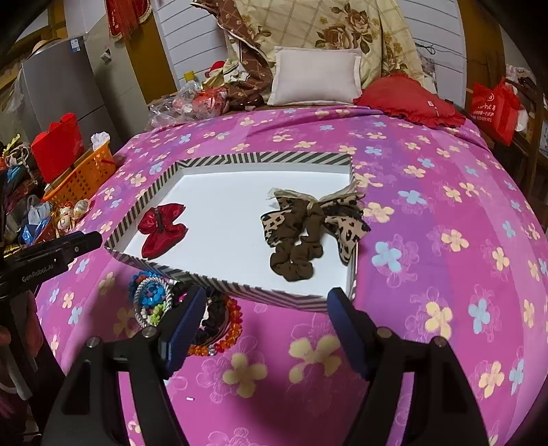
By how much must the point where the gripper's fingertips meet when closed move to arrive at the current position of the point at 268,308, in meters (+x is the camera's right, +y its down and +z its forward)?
(0.002, 0.032, 0.058)

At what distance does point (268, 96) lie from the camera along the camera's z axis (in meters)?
0.80

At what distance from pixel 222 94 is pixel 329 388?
3.609ft

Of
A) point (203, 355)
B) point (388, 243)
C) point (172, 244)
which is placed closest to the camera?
point (203, 355)

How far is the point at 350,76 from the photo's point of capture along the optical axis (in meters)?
0.65

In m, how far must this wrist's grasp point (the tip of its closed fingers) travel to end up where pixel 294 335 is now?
0.07

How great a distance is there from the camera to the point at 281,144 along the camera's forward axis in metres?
0.42

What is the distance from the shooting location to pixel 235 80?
77.8cm

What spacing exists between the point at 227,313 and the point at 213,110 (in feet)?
3.03

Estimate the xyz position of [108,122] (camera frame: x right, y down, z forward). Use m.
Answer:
(-1.121, -0.813, 1.038)

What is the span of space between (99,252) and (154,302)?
0.711 feet

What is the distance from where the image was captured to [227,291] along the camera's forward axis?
0.617 feet

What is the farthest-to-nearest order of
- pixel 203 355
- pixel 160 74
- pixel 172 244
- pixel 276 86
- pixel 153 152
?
pixel 160 74 > pixel 276 86 > pixel 153 152 > pixel 172 244 > pixel 203 355

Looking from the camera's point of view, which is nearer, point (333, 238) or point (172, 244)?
point (333, 238)

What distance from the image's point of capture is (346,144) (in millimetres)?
371

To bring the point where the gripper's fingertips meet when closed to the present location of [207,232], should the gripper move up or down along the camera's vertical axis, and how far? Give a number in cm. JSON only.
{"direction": "up", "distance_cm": 4.1}

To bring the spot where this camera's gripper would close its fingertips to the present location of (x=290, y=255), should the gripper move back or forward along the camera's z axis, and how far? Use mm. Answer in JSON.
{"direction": "forward", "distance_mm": 71}

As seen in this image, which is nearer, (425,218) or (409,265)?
(409,265)

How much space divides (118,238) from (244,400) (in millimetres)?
285

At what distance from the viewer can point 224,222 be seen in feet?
0.91

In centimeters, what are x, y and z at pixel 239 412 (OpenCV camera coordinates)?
(-2.0, 14.4, 12.4)

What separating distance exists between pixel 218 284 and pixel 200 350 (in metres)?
0.06

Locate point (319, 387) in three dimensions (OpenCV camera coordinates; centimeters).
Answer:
(4.3, 11.9, 13.0)

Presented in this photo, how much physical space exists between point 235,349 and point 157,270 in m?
0.12

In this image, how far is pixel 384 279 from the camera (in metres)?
0.18

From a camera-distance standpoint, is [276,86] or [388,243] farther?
[276,86]

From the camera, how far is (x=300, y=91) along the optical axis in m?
0.72
